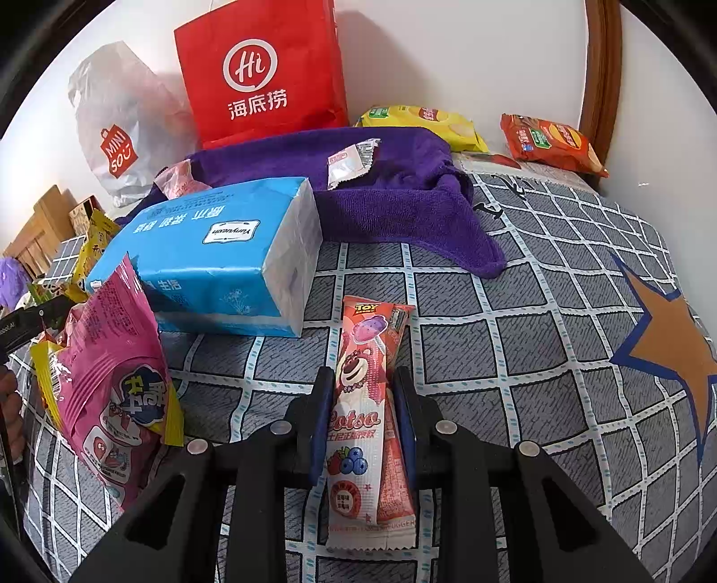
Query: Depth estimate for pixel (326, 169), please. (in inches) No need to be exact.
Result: From where the picture was taken, pixel (326, 169) is about 11 inches away.
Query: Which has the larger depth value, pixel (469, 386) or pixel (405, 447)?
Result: Between pixel (469, 386) and pixel (405, 447), the object deeper in the scene is pixel (469, 386).
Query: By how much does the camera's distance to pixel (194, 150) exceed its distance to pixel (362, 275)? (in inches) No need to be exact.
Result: Taking pixel (362, 275) as the reference, pixel (194, 150) is farther away by 7 inches.
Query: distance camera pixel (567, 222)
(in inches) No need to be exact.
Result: Pixel (567, 222) sits 8 inches from the camera.
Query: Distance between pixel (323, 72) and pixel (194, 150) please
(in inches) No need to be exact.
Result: As the crow flies, pixel (323, 72) to pixel (194, 150) is 10 inches.
